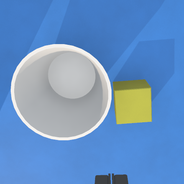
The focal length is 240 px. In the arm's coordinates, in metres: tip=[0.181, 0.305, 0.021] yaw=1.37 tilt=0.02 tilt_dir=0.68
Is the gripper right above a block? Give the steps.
Block: pixel (132, 101)
Spot straight below the gripper: (107, 109)
Error right in the image: about 0.028 m
Error up in the image: about -0.009 m (as if seen from straight overhead; perspective puts the point's pixel above the landing spot)
Image right, in the arm's axes = (cos(yaw), sin(yaw)) = (cos(1.37), sin(1.37)) = (0.199, 0.980)
Image up, in the arm's axes = (-sin(yaw), cos(yaw)) = (-0.980, 0.199)
Move = error right * image right + error up * image up = 0.028 * (0.199, 0.980) + (-0.009) * (-0.980, 0.199) = (0.014, 0.026) m
Goal = tip + move = (0.181, 0.305) + (0.014, 0.026) = (0.195, 0.331) m
Distance to move = sqrt(0.014^2 + 0.026^2) = 0.030 m
Lined up (within 0.02 m)? 0.030 >= 0.02, so no
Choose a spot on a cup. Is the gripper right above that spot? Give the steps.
Cup: pixel (61, 92)
Spot straight below the gripper: (107, 109)
Error right in the image: about -0.054 m
Error up in the image: about -0.004 m
Image right, in the arm's axes = (cos(yaw), sin(yaw)) = (cos(1.37), sin(1.37)) = (0.199, 0.980)
Image up, in the arm's axes = (-sin(yaw), cos(yaw)) = (-0.980, 0.199)
Move = error right * image right + error up * image up = -0.054 * (0.199, 0.980) + (-0.004) * (-0.980, 0.199) = (-0.007, -0.054) m
Goal = tip + move = (0.181, 0.305) + (-0.007, -0.054) = (0.174, 0.251) m
Distance to move = sqrt((-0.007)^2 + (-0.054)^2) = 0.054 m
Lined up (within 0.02 m)? 0.054 >= 0.02, so no
